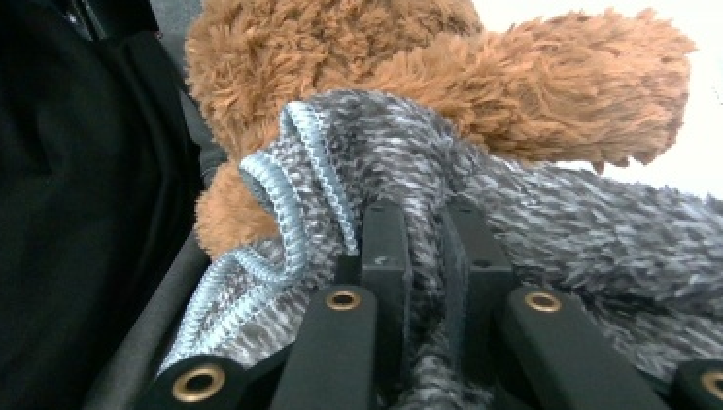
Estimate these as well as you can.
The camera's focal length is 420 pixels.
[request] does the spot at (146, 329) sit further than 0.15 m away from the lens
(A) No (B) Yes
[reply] B
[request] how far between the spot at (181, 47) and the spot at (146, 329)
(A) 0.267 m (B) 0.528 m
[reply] A
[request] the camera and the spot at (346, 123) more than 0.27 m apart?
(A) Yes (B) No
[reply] B
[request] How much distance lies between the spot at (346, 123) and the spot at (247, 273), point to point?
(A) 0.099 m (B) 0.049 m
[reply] B
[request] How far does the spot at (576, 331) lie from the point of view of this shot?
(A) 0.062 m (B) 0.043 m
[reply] A
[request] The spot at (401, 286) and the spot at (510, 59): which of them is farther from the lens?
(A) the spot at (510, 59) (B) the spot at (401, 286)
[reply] A
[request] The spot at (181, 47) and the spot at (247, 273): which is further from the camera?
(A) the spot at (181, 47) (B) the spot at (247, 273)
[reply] A
